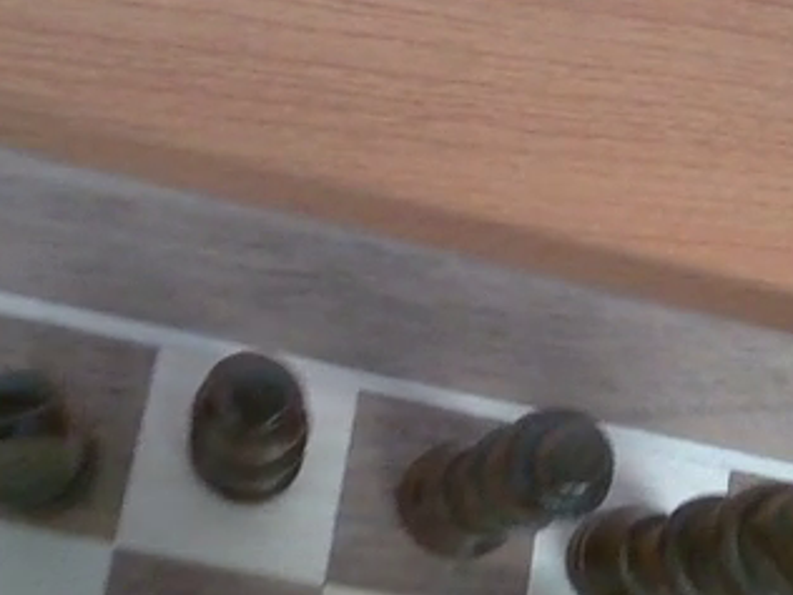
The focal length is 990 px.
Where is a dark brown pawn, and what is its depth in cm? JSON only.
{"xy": [249, 420], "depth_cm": 10.6}
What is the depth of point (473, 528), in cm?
13.2
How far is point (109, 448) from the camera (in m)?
0.142
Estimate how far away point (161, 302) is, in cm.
14.8
